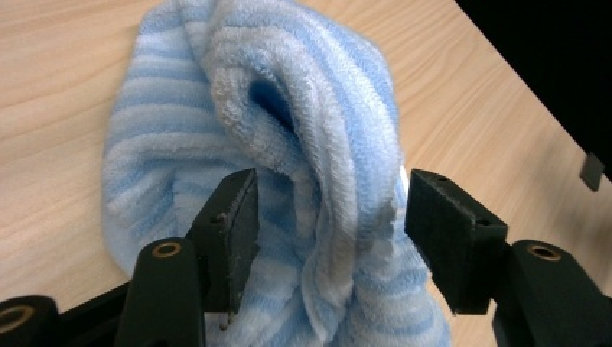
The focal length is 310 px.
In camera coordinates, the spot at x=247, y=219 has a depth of 8.8 centimetres.
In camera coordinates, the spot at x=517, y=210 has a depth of 25.1 centimetres.
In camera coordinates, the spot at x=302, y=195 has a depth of 11.0 centimetres.
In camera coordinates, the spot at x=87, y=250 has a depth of 13.1 centimetres.
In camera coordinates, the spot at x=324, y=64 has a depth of 9.5 centimetres.
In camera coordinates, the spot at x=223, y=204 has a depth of 7.9 centimetres.
